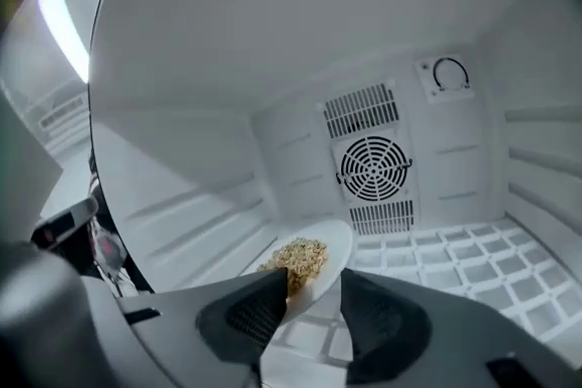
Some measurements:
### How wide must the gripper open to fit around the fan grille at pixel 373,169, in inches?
3.2 in

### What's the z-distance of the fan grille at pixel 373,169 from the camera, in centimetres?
17.5 cm

